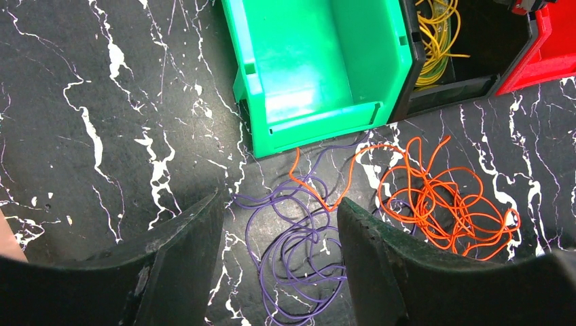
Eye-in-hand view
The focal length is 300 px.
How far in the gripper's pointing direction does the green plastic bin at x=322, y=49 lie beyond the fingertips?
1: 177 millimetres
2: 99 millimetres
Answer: 1: 177 millimetres
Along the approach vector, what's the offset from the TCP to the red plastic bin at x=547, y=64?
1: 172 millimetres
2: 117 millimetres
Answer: 1: 172 millimetres
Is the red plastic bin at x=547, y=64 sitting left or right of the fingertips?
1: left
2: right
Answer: 2: right
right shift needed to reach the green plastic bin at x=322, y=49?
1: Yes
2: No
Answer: 1: Yes
